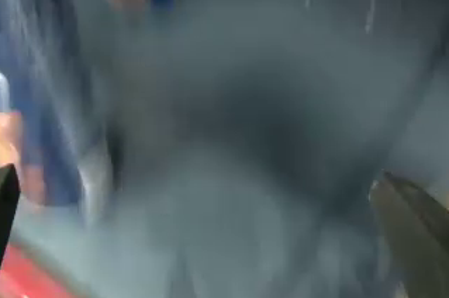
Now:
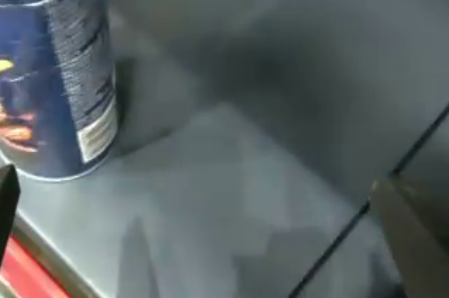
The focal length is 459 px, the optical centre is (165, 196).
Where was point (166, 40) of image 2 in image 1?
[151, 94]
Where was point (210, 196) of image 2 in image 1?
[198, 217]
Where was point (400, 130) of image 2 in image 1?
[358, 145]
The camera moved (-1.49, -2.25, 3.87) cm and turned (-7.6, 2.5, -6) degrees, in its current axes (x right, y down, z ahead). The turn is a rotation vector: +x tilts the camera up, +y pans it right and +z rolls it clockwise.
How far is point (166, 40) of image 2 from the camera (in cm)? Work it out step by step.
In image 1: (151, 94)
Lens distortion: small
Without the rotation = (151, 94) rotated by (7.6, -2.5, 6) degrees = (144, 26)
Shift in x = 144 - 166 = -22 px
Pixels from centre = 144 - 165 = -21 px
Depth = (focal length * move right - pixels from centre * move ahead) / shift = (459 * (-1.49) - (-21) * 3.87) / (-22) = (-683.91 - (-81.27)) / (-22) = -602.64 / (-22) = 27.4 cm
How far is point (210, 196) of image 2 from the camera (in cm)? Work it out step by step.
In image 1: (198, 217)
Lens distortion: small
Without the rotation = (198, 217) rotated by (7.6, -2.5, 6) degrees = (179, 158)
Shift in y = 158 - 196 = -38 px
Pixels from centre = 158 - 196 = -38 px
Depth = (focal length * move down - pixels from centre * move ahead) / shift = (459 * (-2.25) - (-38) * 3.87) / (-38) = (-1032.75 - (-147.06)) / (-38) = -885.69 / (-38) = 23.3 cm
